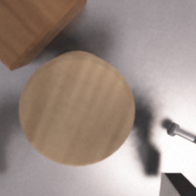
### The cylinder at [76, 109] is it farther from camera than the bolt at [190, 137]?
No

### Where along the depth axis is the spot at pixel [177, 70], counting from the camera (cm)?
I'd estimate 9.3 centimeters.

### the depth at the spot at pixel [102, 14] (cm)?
Maybe 8.6 centimeters.

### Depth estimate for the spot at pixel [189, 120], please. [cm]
9.8 centimeters.

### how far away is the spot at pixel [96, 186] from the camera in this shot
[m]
0.101 meters, roughly.

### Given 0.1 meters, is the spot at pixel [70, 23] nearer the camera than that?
Yes

